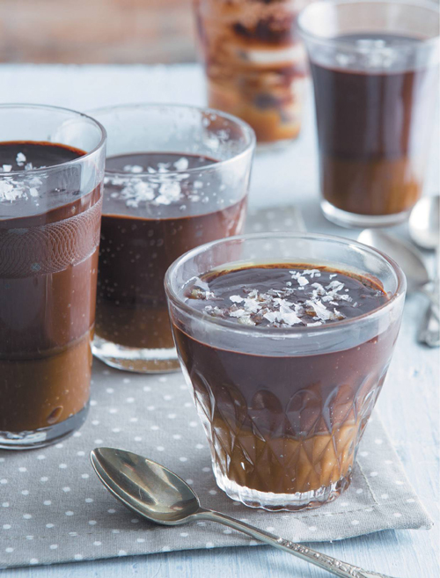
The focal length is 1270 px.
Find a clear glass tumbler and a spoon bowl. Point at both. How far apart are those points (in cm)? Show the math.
Clear glass tumbler: at (284, 373), depth ≈ 39.8 cm
Spoon bowl: at (145, 486), depth ≈ 42.2 cm
Gap across the image ≈ 6.0 cm
Depth gap = 42.2 - 39.8 = 2.4 cm
Straight-line distance = √(gap across the image² + depth gap²) = √(6.0² + 2.4²) = 6.5 cm
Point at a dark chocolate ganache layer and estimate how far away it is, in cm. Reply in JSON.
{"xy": [285, 296], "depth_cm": 42.2}
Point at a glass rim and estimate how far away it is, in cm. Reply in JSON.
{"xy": [292, 329], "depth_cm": 38.8}
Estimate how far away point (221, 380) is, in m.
0.408
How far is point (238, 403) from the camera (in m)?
0.410
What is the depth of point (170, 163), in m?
0.511
